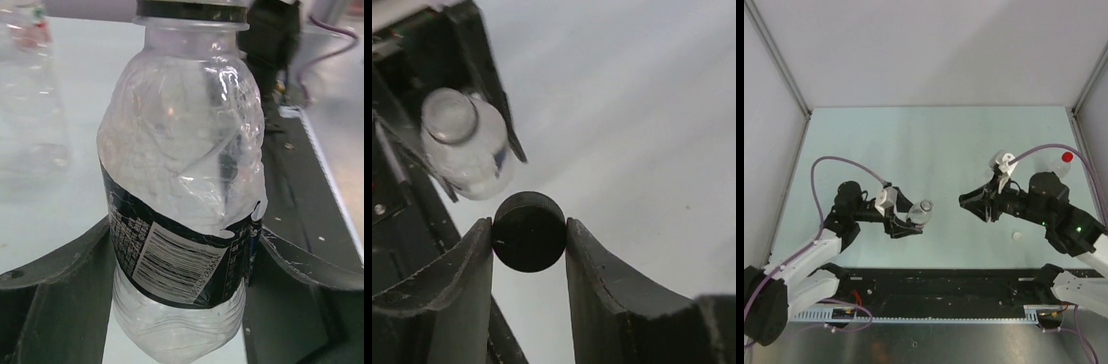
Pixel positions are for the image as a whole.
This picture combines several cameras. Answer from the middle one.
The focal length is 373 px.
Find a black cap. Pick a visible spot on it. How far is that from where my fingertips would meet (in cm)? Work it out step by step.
Where the fingertips would meet: at (529, 225), depth ≈ 14.9 cm
Black cap: at (529, 231), depth ≈ 14.4 cm
Forward = object depth − fingertip depth = 14.4 − 14.9 = -0.5 cm
Right of the fingertips ≈ 0.0 cm
Down from the fingertips ≈ 0.2 cm
Total distance = √(forward² + right² + down²) = √((-0.5)² + 0.0² + 0.2²) = 0.5 cm
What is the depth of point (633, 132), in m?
0.492
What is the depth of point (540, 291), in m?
0.430
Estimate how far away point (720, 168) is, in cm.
44.2
